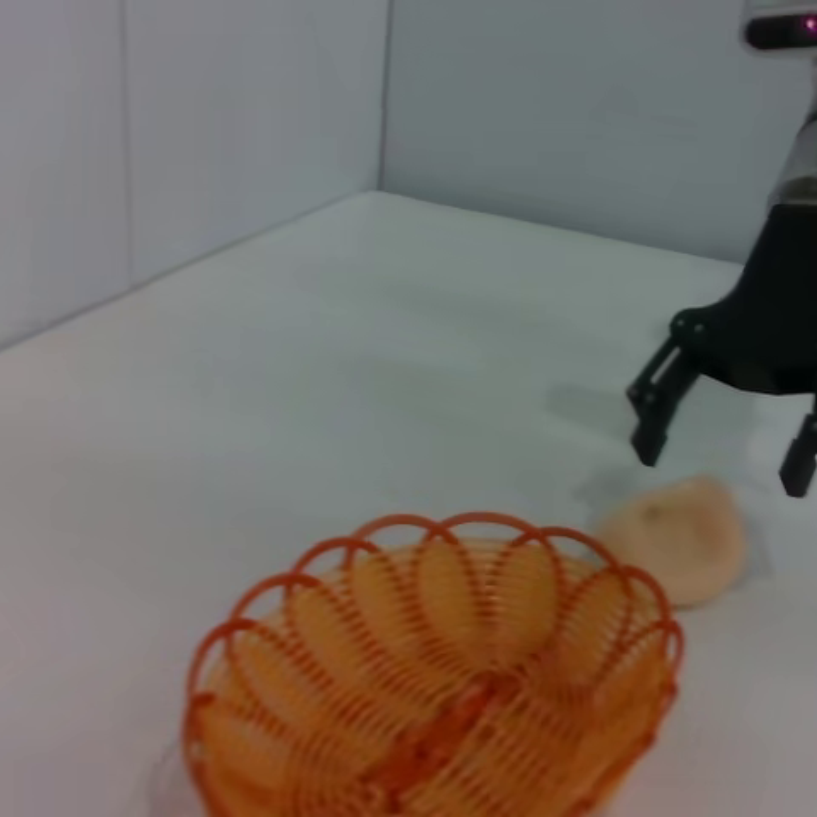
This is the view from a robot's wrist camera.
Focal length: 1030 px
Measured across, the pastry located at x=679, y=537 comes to 2.1 in.
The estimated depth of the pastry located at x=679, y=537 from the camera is 17.4 in.
